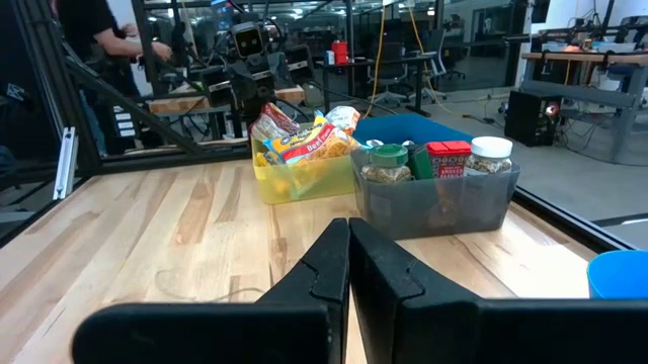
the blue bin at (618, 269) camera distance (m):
0.287
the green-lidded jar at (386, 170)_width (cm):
5.4
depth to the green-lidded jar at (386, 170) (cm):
38.0
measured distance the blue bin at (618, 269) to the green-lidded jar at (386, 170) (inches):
9.0
